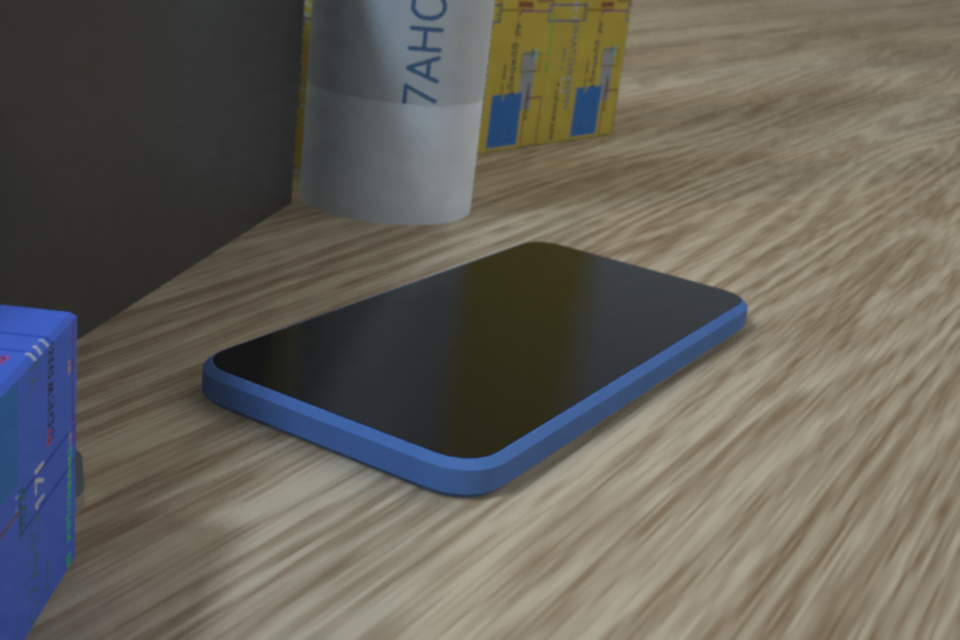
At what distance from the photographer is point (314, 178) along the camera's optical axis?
0.42m

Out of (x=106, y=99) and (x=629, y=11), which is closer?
(x=106, y=99)

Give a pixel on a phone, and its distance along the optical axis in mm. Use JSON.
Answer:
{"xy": [475, 363], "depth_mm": 280}

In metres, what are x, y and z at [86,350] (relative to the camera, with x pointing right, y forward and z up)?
(-0.089, 0.283, -0.007)

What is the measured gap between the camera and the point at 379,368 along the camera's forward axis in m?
0.27

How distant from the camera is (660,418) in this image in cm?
28.4

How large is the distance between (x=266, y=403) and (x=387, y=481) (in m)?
0.03

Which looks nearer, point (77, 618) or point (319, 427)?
point (77, 618)

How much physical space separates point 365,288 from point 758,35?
93.4 centimetres

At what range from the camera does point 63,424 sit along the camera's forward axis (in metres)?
0.19

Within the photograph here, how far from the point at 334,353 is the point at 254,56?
0.13 metres

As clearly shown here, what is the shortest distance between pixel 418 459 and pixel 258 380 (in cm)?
4.3

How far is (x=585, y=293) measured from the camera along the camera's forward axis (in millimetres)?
338

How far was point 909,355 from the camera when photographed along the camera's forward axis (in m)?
0.35

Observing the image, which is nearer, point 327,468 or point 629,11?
point 327,468

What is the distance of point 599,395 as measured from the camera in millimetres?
273

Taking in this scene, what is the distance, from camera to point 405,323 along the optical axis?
30.0 centimetres

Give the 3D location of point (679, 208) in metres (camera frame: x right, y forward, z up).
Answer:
(0.077, 0.481, 0.043)
